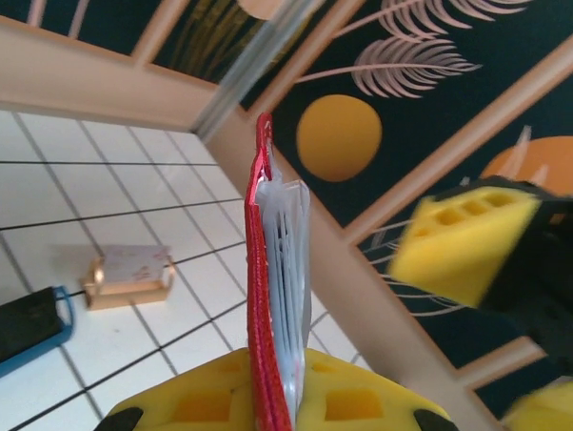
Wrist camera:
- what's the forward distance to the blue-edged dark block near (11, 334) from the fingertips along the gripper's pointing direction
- 17.8 centimetres
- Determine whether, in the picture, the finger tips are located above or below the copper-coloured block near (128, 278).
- Below
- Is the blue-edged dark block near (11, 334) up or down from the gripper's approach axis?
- Down
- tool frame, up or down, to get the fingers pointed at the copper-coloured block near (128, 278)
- Down
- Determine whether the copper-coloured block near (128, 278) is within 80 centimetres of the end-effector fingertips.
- Yes
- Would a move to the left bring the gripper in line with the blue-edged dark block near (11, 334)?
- Yes
